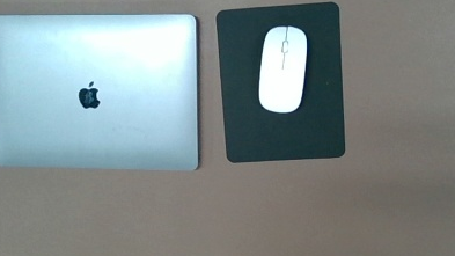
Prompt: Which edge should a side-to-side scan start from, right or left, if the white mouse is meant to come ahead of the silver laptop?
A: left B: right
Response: B

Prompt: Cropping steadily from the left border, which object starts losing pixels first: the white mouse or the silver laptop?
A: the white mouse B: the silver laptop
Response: B

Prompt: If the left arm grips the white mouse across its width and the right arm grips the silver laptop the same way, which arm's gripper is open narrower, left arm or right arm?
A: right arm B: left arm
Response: B

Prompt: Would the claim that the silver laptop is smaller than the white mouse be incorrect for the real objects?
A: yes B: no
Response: A

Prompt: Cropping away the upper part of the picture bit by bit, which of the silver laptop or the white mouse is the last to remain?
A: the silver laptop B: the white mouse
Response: A

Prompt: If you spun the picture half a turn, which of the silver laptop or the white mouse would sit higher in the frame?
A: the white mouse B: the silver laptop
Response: B

